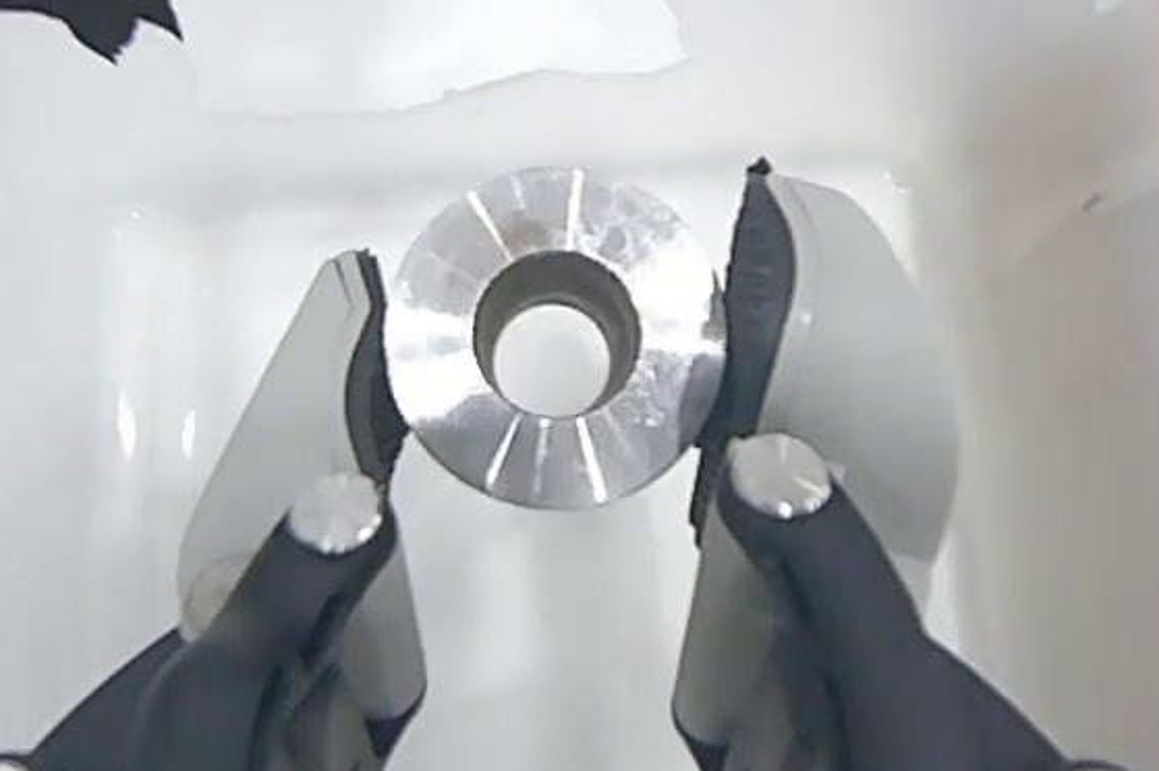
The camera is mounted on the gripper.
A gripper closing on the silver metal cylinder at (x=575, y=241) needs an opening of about 4 cm.
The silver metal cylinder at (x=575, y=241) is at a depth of 12 cm.
